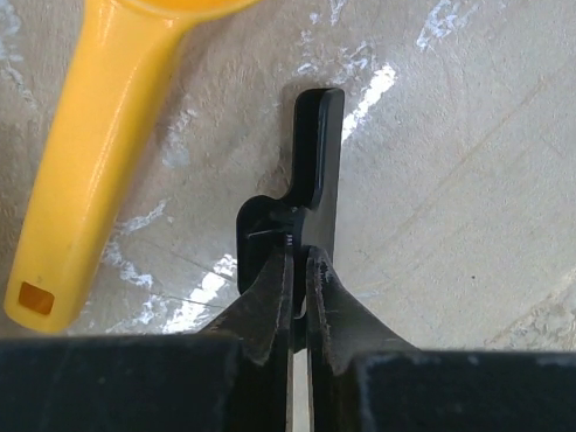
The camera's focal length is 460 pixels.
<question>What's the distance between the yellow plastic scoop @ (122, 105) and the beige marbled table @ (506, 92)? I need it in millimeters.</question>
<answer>approximately 134 mm</answer>
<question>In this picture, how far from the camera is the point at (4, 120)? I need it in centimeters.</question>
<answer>approximately 14.8 cm</answer>
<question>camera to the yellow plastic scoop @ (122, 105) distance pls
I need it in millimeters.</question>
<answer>approximately 116 mm</answer>
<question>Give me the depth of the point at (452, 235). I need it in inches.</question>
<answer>approximately 7.3 in</answer>
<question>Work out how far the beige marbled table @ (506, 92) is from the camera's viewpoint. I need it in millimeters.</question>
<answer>approximately 167 mm</answer>
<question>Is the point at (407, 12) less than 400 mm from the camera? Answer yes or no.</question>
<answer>yes</answer>
